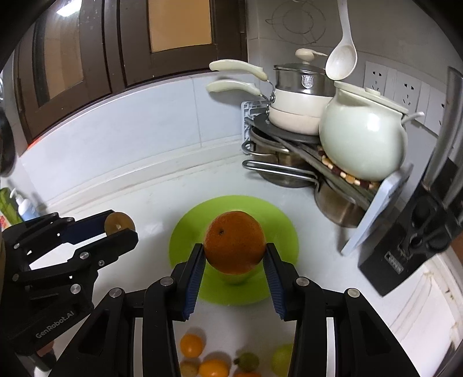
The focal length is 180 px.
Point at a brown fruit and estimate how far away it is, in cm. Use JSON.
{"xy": [235, 244], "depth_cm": 9.9}
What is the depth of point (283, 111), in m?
0.32
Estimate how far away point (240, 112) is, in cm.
46.6
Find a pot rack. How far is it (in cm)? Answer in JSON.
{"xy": [378, 202], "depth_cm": 16.8}
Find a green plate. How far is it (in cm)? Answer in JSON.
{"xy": [188, 232], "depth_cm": 31.5}
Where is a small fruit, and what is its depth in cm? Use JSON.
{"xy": [192, 346], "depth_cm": 16.0}
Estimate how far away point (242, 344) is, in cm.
18.1
